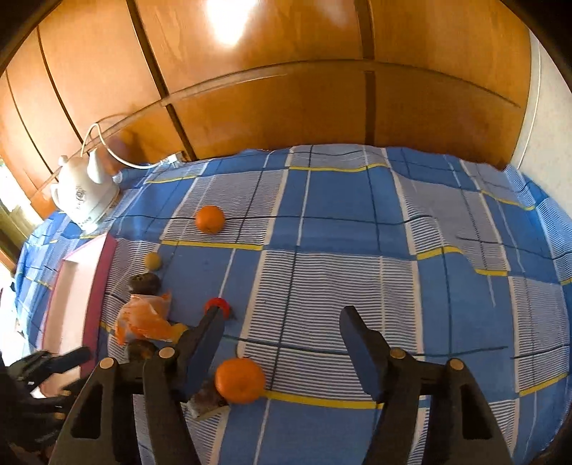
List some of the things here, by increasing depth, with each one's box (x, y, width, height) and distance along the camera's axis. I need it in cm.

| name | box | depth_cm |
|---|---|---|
| orange fruit | [215, 358, 51, 46] | 14.7 |
| orange plastic bag | [115, 294, 72, 51] | 17.7 |
| small yellow ball | [171, 323, 17, 20] | 19.2 |
| red ball | [204, 297, 27, 23] | 20.9 |
| small yellow ball | [144, 252, 18, 19] | 26.2 |
| orange fruit | [195, 205, 30, 29] | 27.0 |

